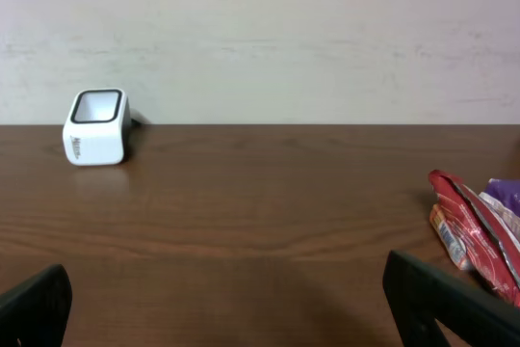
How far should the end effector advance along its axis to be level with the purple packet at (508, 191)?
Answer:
Roughly 21.8cm.
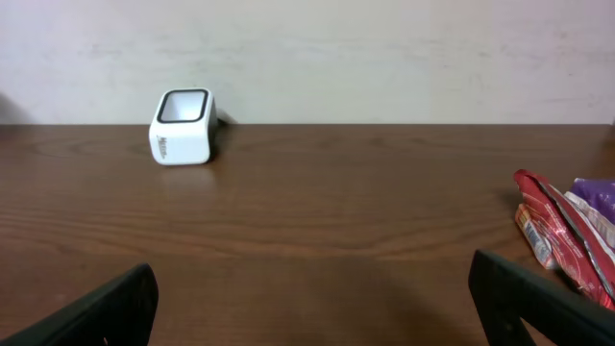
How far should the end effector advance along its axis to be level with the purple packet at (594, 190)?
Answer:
Roughly 21.8cm.
